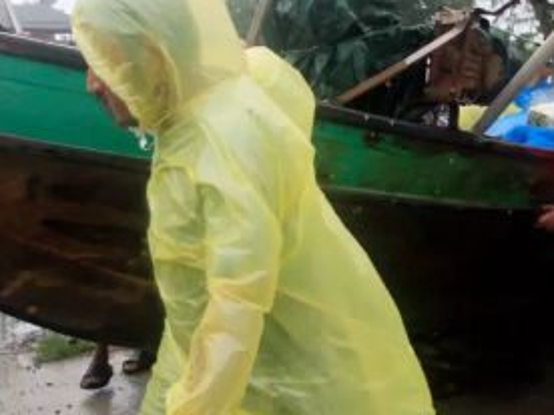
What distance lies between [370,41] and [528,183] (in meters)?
0.96

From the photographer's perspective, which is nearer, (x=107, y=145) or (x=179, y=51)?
(x=179, y=51)

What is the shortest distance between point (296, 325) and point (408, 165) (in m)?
1.86

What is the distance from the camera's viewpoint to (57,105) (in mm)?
2927

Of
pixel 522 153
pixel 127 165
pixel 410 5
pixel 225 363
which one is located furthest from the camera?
pixel 410 5

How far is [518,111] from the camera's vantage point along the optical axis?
5.61 meters

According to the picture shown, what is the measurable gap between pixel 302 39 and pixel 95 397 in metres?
2.02

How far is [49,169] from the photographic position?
2.75 meters

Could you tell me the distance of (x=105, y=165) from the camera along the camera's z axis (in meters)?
2.83

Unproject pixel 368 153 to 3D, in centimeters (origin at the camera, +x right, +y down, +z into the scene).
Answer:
(32, -19, 364)

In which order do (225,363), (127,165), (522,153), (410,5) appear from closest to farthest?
(225,363) < (127,165) < (522,153) < (410,5)

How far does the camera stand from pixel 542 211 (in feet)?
14.0

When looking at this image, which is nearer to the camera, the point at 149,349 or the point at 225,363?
the point at 225,363

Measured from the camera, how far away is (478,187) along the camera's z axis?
13.6 feet

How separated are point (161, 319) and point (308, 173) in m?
1.26

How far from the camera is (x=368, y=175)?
3675 millimetres

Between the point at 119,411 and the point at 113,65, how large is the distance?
260cm

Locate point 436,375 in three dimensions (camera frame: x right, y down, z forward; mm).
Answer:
(717, 784, 4492)

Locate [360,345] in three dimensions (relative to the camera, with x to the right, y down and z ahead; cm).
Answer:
(17, 30, 210)

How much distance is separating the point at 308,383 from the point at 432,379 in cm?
254

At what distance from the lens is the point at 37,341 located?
17.0ft

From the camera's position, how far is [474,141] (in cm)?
396
